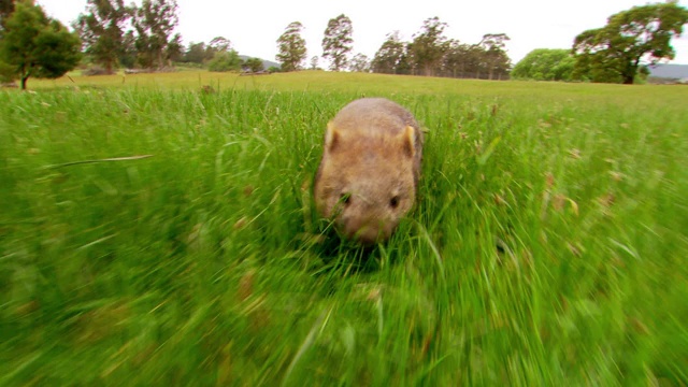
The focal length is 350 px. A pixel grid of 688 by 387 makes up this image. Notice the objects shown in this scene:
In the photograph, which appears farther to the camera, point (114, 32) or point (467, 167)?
point (114, 32)

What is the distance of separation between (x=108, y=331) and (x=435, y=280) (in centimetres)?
161

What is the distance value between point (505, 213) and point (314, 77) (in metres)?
27.2

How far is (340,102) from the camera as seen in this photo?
8.30m

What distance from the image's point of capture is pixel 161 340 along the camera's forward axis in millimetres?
1267

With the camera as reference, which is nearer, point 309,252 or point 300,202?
point 309,252

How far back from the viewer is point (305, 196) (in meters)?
2.87

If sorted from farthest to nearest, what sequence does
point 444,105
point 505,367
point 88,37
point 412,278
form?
point 88,37 → point 444,105 → point 412,278 → point 505,367

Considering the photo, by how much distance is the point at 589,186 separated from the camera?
9.39 ft

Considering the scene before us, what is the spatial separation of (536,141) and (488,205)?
233 centimetres

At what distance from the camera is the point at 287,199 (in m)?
2.78

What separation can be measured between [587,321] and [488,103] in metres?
10.2

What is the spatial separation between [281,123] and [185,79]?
51.8 feet

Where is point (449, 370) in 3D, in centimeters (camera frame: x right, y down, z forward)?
(39, 64, 127)

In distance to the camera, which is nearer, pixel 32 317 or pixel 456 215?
pixel 32 317

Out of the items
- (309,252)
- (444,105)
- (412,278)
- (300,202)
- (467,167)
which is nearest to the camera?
(412,278)

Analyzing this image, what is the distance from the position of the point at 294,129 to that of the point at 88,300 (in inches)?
120

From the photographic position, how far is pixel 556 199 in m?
2.34

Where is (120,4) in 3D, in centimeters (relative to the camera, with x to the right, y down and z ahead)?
(-4481, -3790, 7031)

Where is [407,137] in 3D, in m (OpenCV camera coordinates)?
(0.62, -0.55, 3.39)

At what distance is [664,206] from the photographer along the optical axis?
239cm

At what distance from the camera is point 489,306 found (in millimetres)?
1636

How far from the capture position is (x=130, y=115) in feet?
13.2
